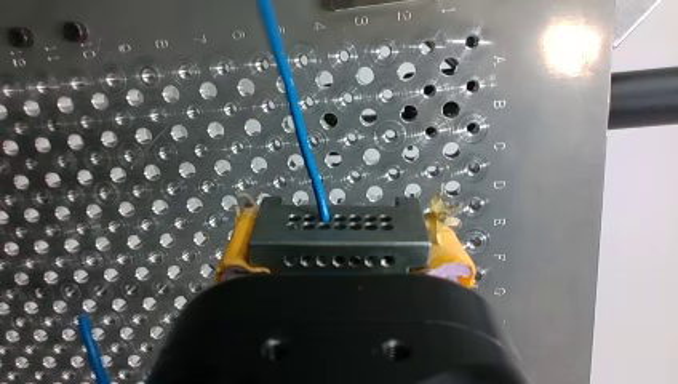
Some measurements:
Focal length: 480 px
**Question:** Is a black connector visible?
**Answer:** Yes.

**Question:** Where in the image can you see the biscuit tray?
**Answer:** Biscuit tray not found.

